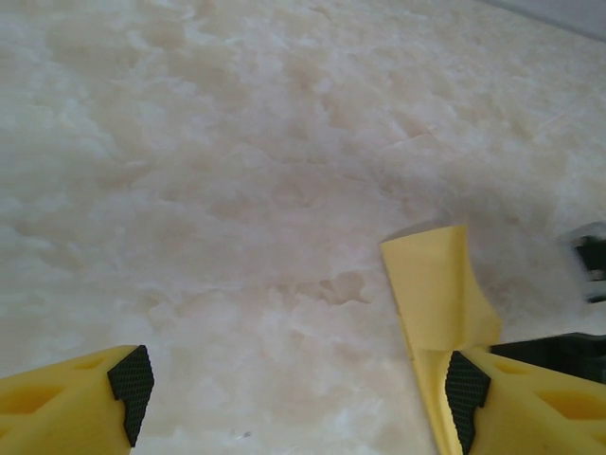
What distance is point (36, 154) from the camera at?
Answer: The distance from the camera to point (36, 154) is 26.5 centimeters.
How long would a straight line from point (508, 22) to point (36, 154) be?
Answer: The segment joining point (508, 22) and point (36, 154) has a length of 61.1 centimeters.
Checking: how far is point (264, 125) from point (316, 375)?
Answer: From point (264, 125) to point (316, 375) it is 21.5 centimeters.
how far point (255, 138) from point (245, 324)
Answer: From point (255, 138) to point (245, 324) it is 15.9 centimeters.
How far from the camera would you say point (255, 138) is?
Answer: In this image, the depth of point (255, 138) is roughly 32.8 centimeters.
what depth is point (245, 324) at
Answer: Point (245, 324) is at a depth of 27.0 centimeters.
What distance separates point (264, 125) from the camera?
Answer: The depth of point (264, 125) is 33.6 centimeters.
